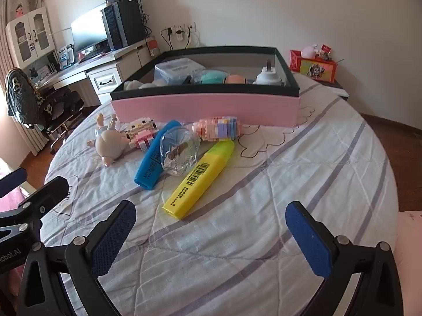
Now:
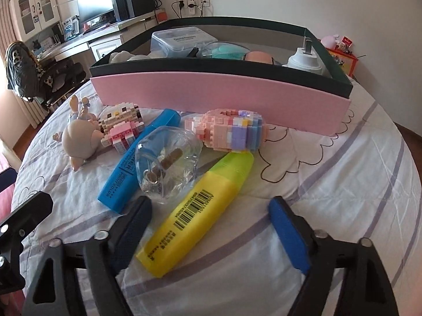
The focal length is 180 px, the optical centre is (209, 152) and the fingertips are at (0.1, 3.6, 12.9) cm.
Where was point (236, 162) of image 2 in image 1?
[222, 146]
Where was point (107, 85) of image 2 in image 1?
[124, 107]
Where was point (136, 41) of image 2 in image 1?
[141, 71]
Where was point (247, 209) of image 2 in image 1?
[232, 174]
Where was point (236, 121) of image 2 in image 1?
[220, 121]
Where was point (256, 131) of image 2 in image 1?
[232, 125]
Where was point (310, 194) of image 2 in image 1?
[276, 163]
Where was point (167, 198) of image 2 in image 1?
[180, 172]
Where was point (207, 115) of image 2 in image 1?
[202, 120]
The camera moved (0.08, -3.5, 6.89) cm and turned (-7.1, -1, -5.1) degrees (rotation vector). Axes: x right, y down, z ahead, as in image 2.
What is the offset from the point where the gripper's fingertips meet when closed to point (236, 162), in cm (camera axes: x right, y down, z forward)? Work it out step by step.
In image 1: (222, 146)
Lens distortion: small
Corrected for the turn = (222, 146) rotated by (7.1, 1, 5.1) degrees = (227, 125)
Disparity in y = 125 − 162 = -37 px
Pixels from centre = 125 − 152 = -27 px
Depth = (focal length × move down − pixels from centre × move ahead) / disparity = (180 × (-3.5) − (-27) × 6.89) / (-37) = (-630 − (-186.03)) / (-37) = -443.97 / (-37) = 12.0 cm
Right of the camera = (x − centre x) × depth / focal length = (236 − 209) × 12.0 / 180 = 1.8 cm
Down from the camera = (y − centre y) × depth / focal length = (162 − 152) × 12.0 / 180 = 0.7 cm
From the fingertips = (right, down, depth) − fingertips = (1.8, 0.7, 12.0) − (0.1, 3.6, 12.9) = (1.7, -2.9, -0.9) cm
Between the fingers? no
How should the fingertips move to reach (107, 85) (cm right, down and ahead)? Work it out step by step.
In image 1: (124, 107)
Lens distortion: too large to triangulate
Depth ≈ 17.5 cm
Right of the camera ≈ -11.9 cm
Down from the camera ≈ -7.8 cm
From the fingertips = (right, down, depth) − fingertips = (-11.9, -7.8, 17.5) − (0.1, 3.6, 12.9) = (-12.0, -11.4, 4.6) cm
Between the fingers? no
